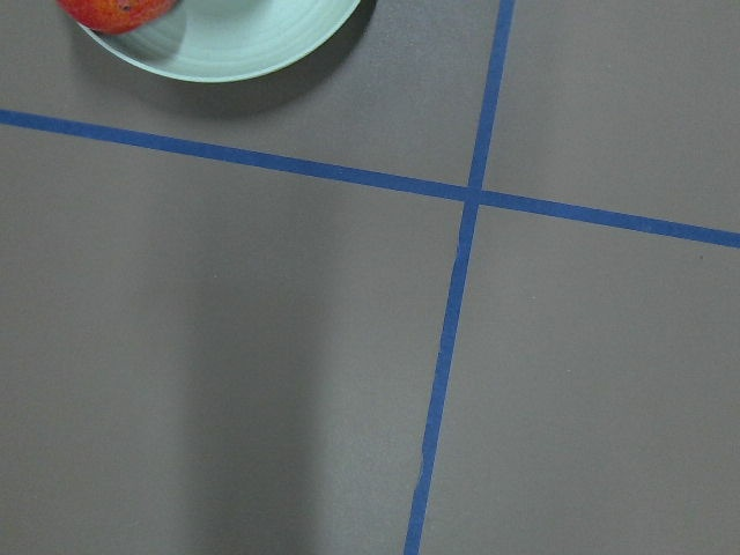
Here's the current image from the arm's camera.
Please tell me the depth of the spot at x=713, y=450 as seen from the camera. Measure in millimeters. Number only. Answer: 391
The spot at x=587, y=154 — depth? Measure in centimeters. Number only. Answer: 38.3
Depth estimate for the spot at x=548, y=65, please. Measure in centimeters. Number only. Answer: 38.1
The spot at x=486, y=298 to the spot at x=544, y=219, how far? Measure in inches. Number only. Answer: 2.8
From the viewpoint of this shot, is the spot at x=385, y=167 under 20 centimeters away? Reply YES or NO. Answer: NO
